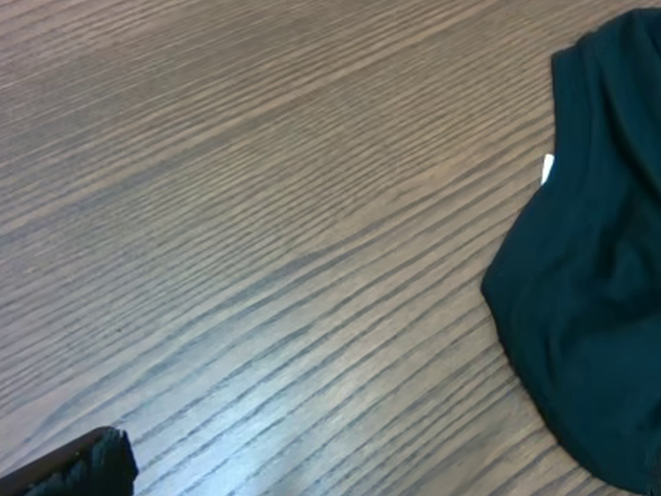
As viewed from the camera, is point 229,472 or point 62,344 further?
point 62,344

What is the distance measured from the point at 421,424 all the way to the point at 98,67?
262 mm

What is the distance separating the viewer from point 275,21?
0.350 metres

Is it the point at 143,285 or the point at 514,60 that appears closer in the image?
the point at 143,285

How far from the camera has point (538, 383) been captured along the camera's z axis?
0.247 m

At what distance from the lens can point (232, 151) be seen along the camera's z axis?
30.8cm

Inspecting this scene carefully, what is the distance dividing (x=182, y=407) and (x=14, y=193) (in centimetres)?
14.1

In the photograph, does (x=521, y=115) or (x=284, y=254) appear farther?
(x=521, y=115)

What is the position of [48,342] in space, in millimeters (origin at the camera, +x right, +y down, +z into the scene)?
(-125, 43, 263)

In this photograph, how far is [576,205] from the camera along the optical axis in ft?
0.959

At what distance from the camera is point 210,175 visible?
302 mm

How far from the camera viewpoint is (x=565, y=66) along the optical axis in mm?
338

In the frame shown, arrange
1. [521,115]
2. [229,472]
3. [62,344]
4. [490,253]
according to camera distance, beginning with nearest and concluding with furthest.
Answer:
[229,472] → [62,344] → [490,253] → [521,115]

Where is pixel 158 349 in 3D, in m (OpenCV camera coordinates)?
(-0.077, 0.046, 0.263)

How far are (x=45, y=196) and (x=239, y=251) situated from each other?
3.99 inches

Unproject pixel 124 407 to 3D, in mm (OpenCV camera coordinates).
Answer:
(-88, 70, 251)

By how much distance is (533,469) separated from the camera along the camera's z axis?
0.241m

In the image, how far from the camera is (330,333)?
266 millimetres

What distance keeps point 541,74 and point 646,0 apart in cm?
11.7

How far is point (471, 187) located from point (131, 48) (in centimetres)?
21.2

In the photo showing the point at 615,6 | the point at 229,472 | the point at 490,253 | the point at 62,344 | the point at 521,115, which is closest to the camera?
the point at 229,472

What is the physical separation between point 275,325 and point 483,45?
0.222 metres

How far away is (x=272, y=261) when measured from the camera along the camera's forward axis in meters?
0.282
